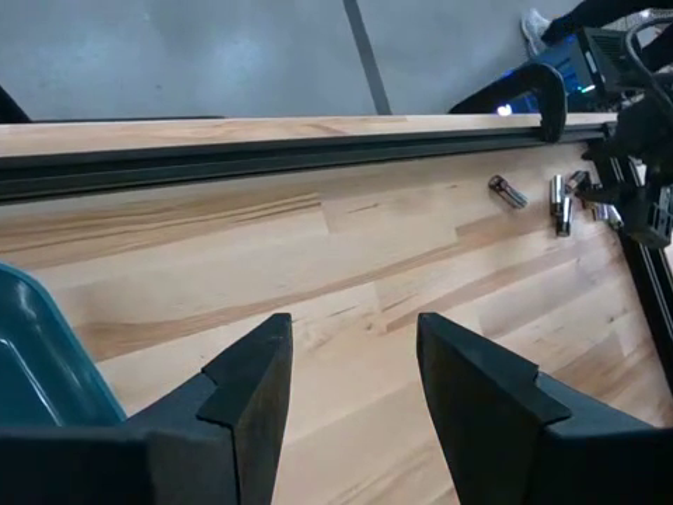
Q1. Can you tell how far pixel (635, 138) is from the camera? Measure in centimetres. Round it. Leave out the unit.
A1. 44

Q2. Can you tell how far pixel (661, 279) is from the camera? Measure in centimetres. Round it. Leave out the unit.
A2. 64

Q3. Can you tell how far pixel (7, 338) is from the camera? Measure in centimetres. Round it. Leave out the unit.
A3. 22

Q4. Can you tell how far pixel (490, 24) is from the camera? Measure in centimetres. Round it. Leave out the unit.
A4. 225

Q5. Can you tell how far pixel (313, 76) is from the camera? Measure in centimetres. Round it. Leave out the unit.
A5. 153

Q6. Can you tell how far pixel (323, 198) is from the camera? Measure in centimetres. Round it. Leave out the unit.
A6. 36

